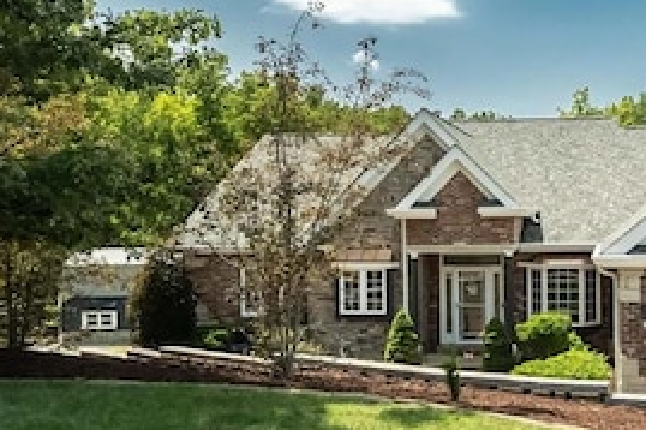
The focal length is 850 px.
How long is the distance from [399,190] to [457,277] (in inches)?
117

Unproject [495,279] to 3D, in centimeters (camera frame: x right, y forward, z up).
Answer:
(469, 2268, -177)

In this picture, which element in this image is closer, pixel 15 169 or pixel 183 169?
pixel 15 169

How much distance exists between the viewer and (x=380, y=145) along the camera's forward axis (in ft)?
47.8

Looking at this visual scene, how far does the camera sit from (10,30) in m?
13.1

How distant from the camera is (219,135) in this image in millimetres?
48259

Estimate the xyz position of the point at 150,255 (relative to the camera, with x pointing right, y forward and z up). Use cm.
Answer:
(-440, 2381, -109)

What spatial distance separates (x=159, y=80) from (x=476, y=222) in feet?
33.5

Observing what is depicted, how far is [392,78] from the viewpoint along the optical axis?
43.8 feet

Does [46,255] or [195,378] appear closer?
[195,378]

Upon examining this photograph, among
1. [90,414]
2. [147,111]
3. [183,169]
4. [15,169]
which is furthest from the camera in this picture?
[147,111]

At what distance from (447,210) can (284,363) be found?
364 inches

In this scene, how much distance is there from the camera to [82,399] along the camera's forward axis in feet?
35.8

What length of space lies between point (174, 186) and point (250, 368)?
138 inches

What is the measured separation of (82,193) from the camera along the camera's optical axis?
1269 cm

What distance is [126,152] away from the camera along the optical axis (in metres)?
13.5

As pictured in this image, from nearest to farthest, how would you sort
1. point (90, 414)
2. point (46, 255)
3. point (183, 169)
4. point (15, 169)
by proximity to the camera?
point (90, 414)
point (15, 169)
point (183, 169)
point (46, 255)

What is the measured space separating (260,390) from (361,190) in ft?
12.5

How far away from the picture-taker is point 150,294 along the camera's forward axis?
77.2ft

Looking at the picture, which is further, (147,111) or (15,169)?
(147,111)

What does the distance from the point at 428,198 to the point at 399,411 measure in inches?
460

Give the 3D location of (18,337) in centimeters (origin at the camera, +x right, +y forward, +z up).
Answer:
(-673, 2109, -280)

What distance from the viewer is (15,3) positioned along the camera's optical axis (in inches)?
513
